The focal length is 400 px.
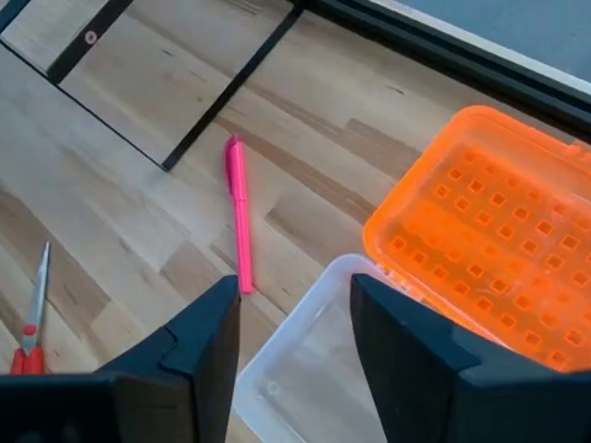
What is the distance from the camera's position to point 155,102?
387 millimetres

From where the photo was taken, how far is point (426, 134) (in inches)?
13.01

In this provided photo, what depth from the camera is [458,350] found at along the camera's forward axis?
67mm

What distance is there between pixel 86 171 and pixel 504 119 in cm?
36.3

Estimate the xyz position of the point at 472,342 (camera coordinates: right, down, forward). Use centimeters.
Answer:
(3.0, 2.1, 7.0)

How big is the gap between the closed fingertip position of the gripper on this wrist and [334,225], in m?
0.214

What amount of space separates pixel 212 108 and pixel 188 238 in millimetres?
126

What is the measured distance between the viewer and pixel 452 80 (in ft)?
1.116

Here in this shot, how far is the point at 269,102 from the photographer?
364mm

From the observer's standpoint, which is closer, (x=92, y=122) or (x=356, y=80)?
(x=356, y=80)

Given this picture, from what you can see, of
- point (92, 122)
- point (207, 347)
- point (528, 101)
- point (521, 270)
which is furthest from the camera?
point (92, 122)

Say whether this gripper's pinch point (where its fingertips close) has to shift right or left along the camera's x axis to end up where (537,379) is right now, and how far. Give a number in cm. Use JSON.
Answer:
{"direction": "right", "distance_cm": 2.5}

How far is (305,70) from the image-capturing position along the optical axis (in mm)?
367

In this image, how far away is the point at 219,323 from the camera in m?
0.074

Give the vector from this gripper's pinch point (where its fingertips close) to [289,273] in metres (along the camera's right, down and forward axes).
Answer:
(-0.007, 0.022, 0.207)

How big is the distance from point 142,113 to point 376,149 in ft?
0.753

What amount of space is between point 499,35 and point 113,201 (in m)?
0.360

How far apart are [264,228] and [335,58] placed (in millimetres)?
169

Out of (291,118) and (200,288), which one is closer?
(200,288)

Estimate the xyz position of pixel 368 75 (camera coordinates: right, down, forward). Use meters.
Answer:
(0.063, -0.127, 0.355)

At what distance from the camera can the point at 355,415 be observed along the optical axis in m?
0.281

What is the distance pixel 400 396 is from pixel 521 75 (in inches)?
12.37

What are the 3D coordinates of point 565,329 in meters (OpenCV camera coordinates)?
(0.175, 0.070, 0.273)

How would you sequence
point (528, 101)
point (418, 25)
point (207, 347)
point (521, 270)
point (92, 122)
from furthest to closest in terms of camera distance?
point (92, 122)
point (418, 25)
point (528, 101)
point (521, 270)
point (207, 347)

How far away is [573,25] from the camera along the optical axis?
32.6 centimetres

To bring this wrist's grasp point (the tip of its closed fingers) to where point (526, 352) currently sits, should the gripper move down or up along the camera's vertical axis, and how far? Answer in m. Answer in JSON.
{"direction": "down", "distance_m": 0.067}
